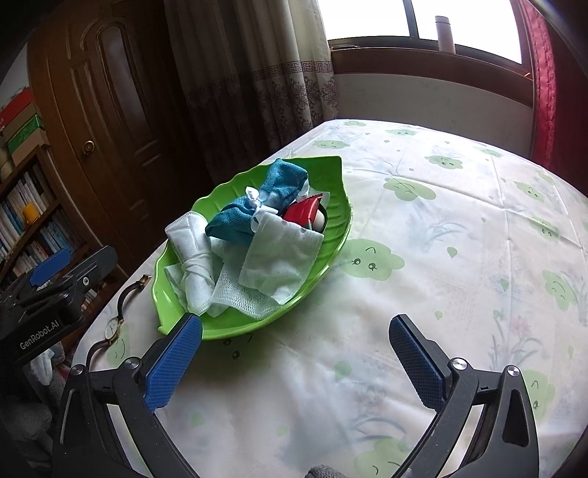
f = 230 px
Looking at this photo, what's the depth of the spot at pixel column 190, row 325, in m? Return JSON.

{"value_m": 0.09}

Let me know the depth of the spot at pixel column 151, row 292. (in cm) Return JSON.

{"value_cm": 16}

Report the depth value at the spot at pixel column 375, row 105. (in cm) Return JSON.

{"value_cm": 71}

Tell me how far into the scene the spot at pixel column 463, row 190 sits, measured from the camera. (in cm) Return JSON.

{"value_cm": 23}

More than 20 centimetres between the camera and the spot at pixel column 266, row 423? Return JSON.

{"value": false}

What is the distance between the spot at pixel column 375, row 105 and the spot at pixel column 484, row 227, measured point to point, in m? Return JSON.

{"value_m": 0.77}

